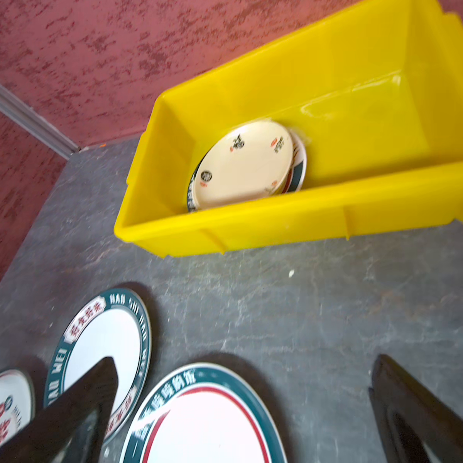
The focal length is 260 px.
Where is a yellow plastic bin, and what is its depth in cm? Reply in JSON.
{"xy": [374, 79], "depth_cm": 35.6}
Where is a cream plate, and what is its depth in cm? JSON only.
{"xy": [243, 169], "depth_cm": 38.0}
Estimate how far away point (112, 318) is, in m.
0.377
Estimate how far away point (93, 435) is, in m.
0.082
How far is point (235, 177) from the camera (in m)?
0.380
